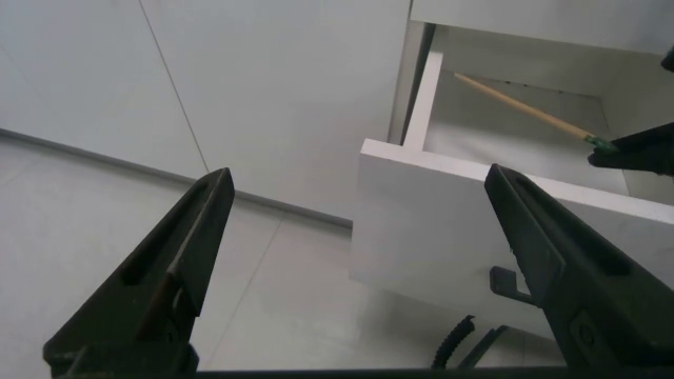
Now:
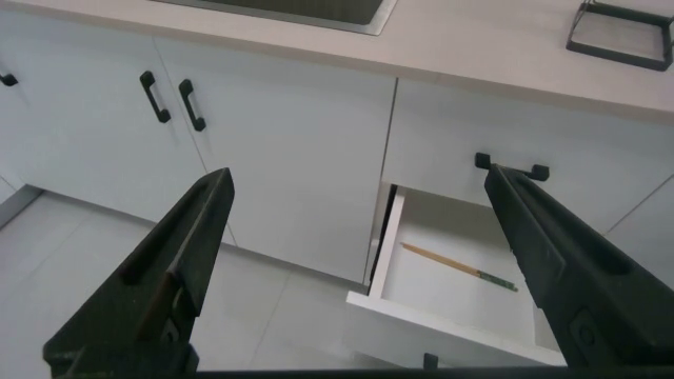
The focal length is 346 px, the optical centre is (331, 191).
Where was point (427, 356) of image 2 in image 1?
[496, 273]
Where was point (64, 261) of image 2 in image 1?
[0, 207]
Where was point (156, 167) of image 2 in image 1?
[96, 54]
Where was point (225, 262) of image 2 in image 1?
hidden
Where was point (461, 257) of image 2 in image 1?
[520, 161]
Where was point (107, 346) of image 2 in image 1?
on the gripper
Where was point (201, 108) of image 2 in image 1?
out of view
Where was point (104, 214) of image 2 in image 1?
[57, 155]
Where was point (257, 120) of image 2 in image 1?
out of view
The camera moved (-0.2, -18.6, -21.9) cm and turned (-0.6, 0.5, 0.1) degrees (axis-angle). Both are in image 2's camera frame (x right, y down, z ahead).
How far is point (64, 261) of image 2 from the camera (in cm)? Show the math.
Match in image 1: (0, 207)
Lens distortion: small
Corrected for the turn = (0, 207) rotated by (0.6, -0.5, -0.1) degrees = (-6, 204)
Shift in x = -6 − 64 = -70 px
Pixels from centre = -6 − 331 = -337 px
Depth = (focal length × move right − pixels from centre × move ahead) / shift = (346 × (-0.2) − (-337) × (-21.9)) / (-70) = (-69.2 − 7380.3) / (-70) = -7449.5 / (-70) = 106.4 cm
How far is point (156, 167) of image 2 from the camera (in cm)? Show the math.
Match in image 1: (96, 54)
Lens distortion: small
Corrected for the turn = (96, 54) rotated by (0.6, -0.5, -0.1) degrees = (90, 49)
Shift in y = 49 − 167 = -118 px
Pixels from centre = 49 − 191 = -142 px
Depth = (focal length × move down − pixels from centre × move ahead) / shift = (346 × (-18.6) − (-142) × (-21.9)) / (-118) = (-6435.6 − 3109.8) / (-118) = -9545.4 / (-118) = 80.9 cm
